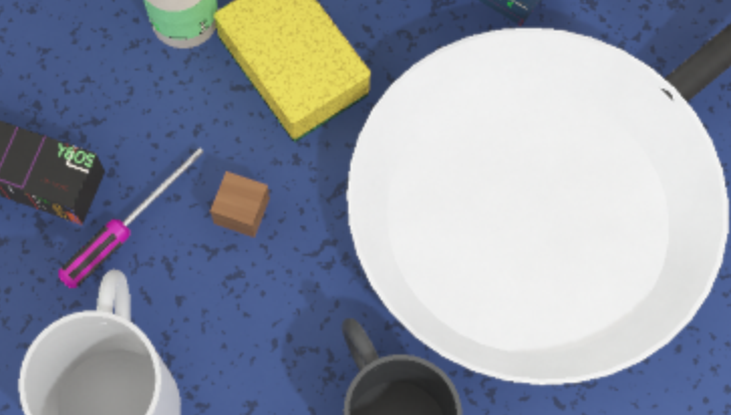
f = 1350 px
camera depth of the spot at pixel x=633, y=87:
36.5 inches
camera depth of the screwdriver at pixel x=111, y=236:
35.5 inches
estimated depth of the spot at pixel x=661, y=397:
35.3 inches
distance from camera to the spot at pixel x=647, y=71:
36.0 inches
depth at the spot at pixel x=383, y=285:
34.5 inches
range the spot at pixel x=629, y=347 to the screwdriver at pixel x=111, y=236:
13.5 inches
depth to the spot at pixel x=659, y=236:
36.4 inches
